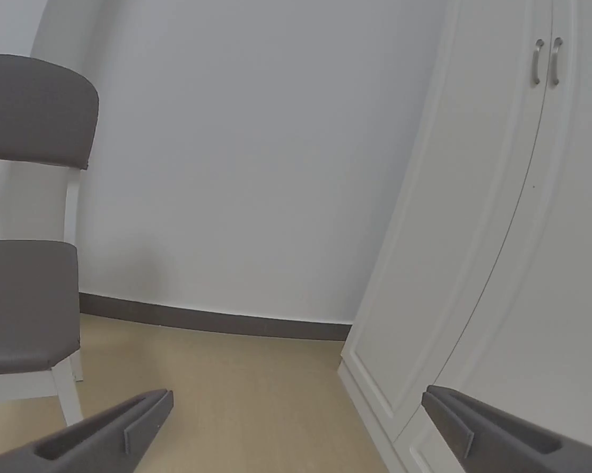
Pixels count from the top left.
- Any idea how far the surface at (516, 96) is from the surface at (137, 295)? A rough figure will do.
- 1256 mm or so.
- How far from the camera would you say the surface at (158, 298) is? A rough figure will do.
- Around 941 mm.
- How far from the camera would you say the surface at (264, 362) is? A rough figure will do.
- 943 mm, roughly.
- Depth of the surface at (516, 96) from the viewer? A rough figure will do.
- The surface at (516, 96) sits about 449 mm away.
